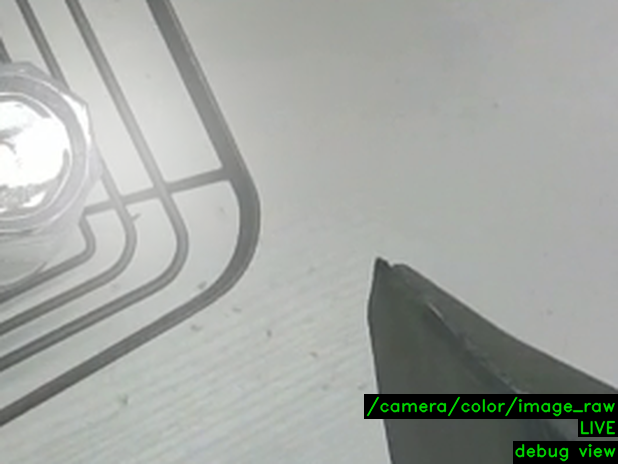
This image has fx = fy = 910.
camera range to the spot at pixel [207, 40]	13.6 inches
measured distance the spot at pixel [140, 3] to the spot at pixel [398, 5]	4.4 inches
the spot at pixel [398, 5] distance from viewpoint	15.1 inches
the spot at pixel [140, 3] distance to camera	13.1 inches
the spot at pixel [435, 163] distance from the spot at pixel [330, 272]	2.6 inches
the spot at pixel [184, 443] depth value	12.9 inches
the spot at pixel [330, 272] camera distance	14.1 inches
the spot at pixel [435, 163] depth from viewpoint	15.1 inches
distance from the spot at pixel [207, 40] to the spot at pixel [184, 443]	5.9 inches
